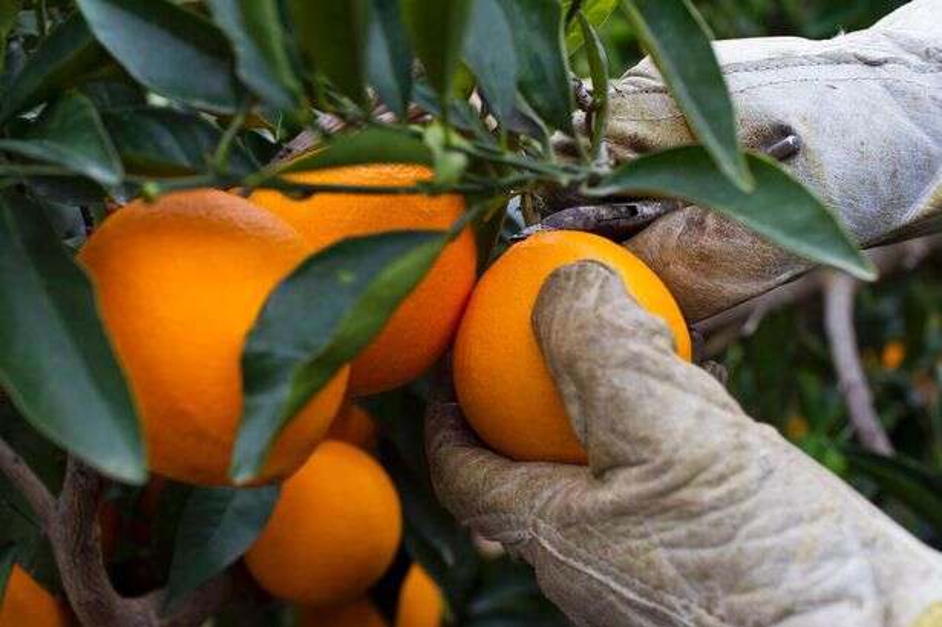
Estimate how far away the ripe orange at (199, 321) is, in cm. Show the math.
Edge pixels: (171, 193), (268, 482)
Real size ≈ 8.5 cm
Size in the image = √((268 - 171)² + (482 - 193)²) = 305 px
Focal length ≈ 2800 px
Distance from the camera = focal length · real size / size in the image = 2800 · 8.5 / 305 = 78.0 cm
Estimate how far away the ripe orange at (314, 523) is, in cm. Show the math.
Edge pixels: (368, 454), (289, 602)
Real size ≈ 5.9 cm
Size in the image = √((368 - 289)² + (602 - 454)²) = 168 px
Distance from the camera = focal length · real size / size in the image = 2800 · 5.9 / 168 = 98.3 cm
